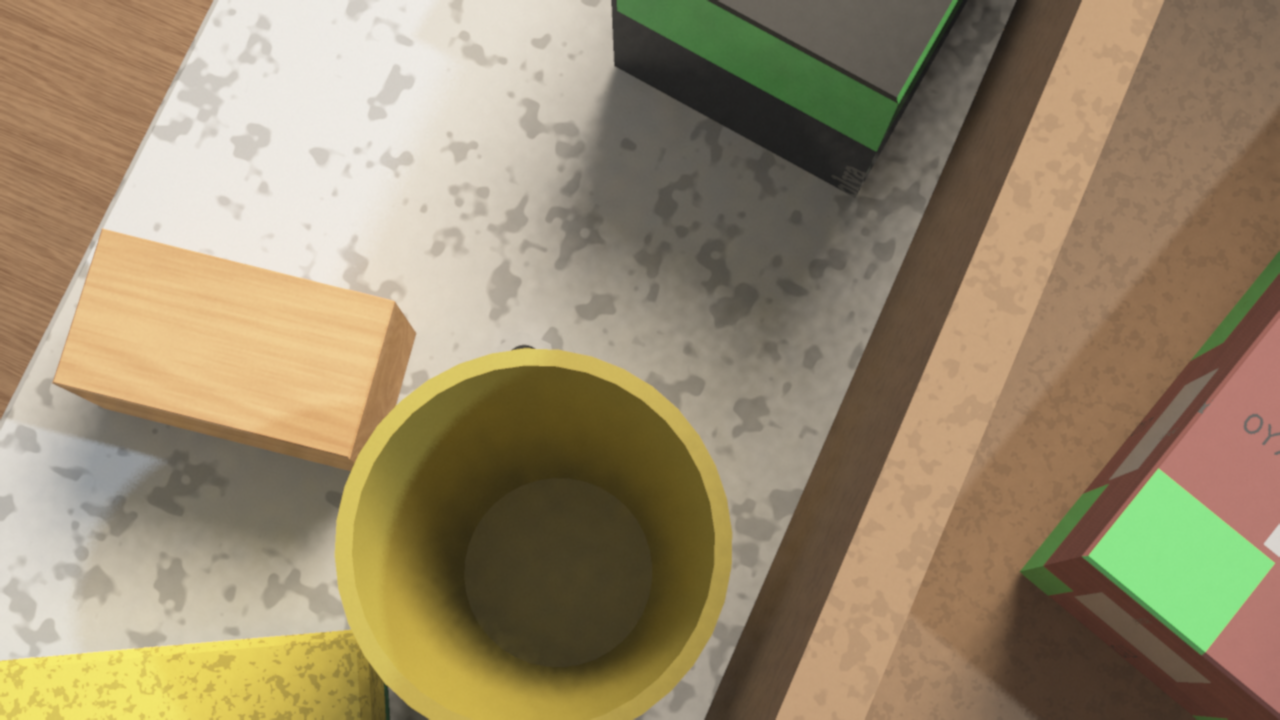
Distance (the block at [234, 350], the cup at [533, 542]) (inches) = 3
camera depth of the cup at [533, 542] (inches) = 15
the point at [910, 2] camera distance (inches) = 13
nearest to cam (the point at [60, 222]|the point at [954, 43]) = point at [954, 43]
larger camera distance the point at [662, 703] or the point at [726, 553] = point at [662, 703]
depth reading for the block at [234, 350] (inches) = 14
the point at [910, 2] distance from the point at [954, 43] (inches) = 3
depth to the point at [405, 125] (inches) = 15
